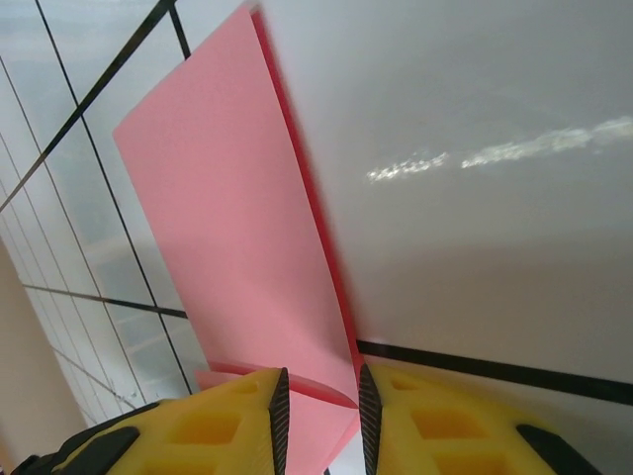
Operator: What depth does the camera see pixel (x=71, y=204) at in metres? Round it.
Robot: 0.24
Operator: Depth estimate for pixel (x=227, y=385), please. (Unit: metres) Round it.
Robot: 0.08
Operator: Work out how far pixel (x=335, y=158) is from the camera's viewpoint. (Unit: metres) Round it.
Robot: 0.08
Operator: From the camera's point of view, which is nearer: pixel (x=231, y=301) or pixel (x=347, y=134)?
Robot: pixel (x=347, y=134)
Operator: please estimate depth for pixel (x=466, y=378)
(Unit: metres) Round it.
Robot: 0.08
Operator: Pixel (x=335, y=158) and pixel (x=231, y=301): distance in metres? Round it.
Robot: 0.07
